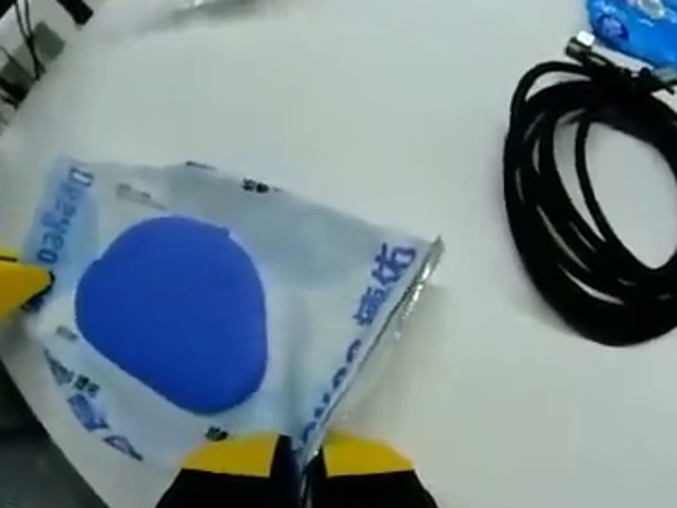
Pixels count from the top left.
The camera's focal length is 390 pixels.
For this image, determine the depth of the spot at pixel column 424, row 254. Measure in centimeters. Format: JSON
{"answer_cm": 12.6}
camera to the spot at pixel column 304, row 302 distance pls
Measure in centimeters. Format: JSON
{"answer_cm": 13.6}
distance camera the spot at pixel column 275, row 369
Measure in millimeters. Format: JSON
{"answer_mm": 135}
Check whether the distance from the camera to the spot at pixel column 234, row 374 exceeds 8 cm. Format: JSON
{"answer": true}
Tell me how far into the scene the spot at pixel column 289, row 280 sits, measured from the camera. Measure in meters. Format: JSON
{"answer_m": 0.145}
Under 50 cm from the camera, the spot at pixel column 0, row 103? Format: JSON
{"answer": false}
